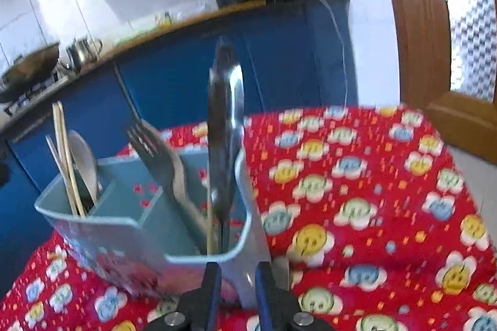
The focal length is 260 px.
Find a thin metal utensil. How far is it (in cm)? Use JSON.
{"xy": [226, 88], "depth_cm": 13.2}
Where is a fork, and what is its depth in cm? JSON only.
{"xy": [161, 159], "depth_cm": 17.3}
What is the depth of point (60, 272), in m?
0.276
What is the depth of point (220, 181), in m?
0.161
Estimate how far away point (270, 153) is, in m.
0.332
